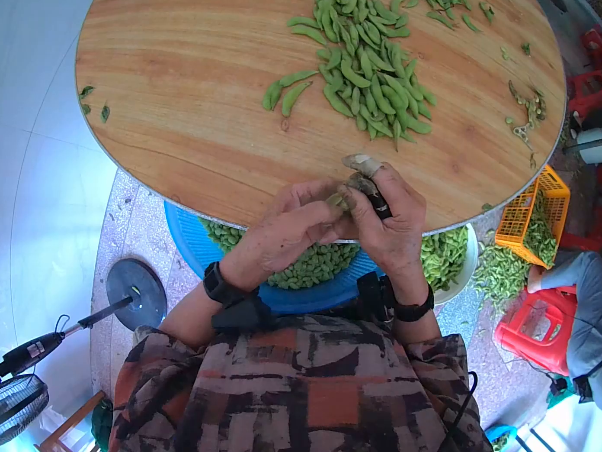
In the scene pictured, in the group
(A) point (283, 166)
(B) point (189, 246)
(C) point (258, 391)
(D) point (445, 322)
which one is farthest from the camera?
(D) point (445, 322)

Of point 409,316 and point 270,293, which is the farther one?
point 270,293

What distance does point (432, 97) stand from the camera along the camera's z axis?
0.989 feet

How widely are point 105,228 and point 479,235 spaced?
1.853m

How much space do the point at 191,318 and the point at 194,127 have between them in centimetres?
24.9

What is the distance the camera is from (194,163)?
324 mm

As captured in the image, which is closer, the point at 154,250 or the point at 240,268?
the point at 240,268

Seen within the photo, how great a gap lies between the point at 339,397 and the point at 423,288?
15.2 cm

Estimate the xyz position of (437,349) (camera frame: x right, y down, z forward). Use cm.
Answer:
(19.3, 17.6, 31.2)

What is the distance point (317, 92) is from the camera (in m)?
0.312

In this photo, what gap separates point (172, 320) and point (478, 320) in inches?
54.35

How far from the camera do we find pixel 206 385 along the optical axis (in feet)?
0.725

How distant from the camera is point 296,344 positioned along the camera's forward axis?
288 mm

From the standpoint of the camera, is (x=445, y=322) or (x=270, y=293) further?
(x=445, y=322)

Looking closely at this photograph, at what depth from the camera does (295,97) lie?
309mm

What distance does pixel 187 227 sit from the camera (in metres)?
0.398

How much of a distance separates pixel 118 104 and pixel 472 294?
1455mm

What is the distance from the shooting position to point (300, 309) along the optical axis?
375 millimetres

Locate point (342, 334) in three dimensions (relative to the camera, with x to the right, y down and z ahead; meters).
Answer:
(0.051, 0.134, 0.308)

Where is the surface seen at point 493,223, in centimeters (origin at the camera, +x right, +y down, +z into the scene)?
(94.6, -1.3, 105.2)

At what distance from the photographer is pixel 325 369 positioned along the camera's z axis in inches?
10.15

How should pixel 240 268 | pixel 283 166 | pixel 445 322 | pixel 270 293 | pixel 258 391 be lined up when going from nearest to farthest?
pixel 258 391 < pixel 240 268 < pixel 283 166 < pixel 270 293 < pixel 445 322

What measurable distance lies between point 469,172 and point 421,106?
0.377ft
